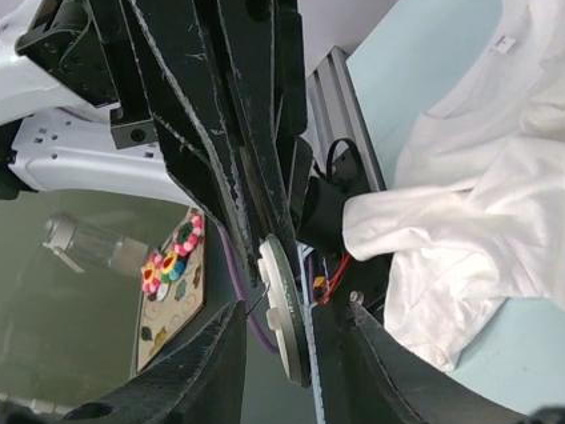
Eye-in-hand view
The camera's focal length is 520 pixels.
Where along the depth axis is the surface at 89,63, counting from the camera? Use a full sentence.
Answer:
The surface at 89,63 sits 30.0 cm from the camera.
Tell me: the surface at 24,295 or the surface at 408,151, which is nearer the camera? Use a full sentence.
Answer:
Of the surface at 24,295 and the surface at 408,151, the camera is closer to the surface at 408,151.
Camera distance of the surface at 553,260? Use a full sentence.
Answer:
The depth at the surface at 553,260 is 32.1 cm.
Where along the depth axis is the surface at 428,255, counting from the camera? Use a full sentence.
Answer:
From the viewpoint of this photo, the surface at 428,255 is 40.3 cm away.
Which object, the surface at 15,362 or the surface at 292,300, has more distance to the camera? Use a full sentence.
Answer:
Of the surface at 15,362 and the surface at 292,300, the more remote from the camera is the surface at 15,362.
